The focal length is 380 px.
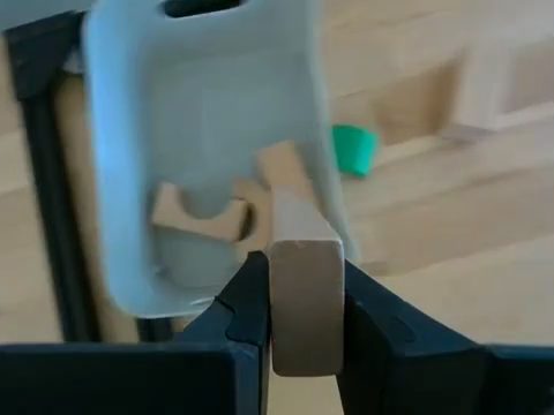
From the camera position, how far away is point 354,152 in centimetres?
27.1

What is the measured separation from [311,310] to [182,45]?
0.251 m

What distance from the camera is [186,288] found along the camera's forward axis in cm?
26.5

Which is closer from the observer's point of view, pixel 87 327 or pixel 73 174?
pixel 87 327

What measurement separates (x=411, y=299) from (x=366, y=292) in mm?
212

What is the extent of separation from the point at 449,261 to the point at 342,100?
0.145 meters

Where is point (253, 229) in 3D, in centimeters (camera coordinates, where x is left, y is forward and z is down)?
(1.6, 25.0, 1.5)

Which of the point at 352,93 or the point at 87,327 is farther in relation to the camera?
the point at 352,93

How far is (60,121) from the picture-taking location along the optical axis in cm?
29.3

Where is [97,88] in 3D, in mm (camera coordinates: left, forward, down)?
(105, 214, -70)

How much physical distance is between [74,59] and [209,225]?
175 millimetres

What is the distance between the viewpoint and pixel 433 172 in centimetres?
28.5

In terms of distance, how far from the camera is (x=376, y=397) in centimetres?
6.9

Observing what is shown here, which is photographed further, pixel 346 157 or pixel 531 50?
pixel 531 50

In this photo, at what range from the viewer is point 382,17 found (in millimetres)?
303

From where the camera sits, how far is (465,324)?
27.0cm

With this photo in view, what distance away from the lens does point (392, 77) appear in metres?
0.296

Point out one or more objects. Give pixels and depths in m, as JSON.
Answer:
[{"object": "pale wooden block", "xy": [305, 288], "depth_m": 0.078}]
